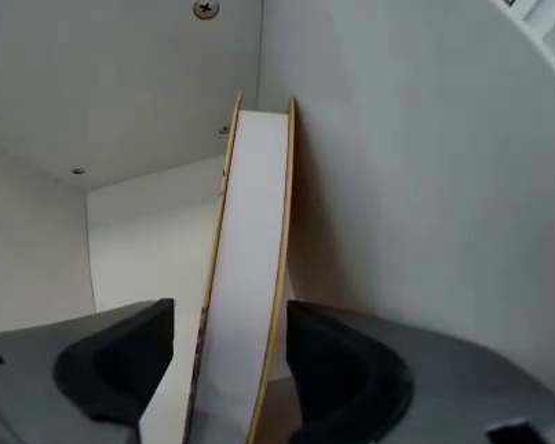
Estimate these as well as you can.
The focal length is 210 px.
(1) Next, the distance between the book seen at x=244, y=257 and the spot at pixel x=77, y=269. I need it in inches. Just the number.
Solution: 9.9
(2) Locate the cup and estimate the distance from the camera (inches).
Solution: Can't see any cup.
(3) Report the depth value at the spot at pixel x=59, y=44. I need it in inches. Just the number.
Solution: 2.0
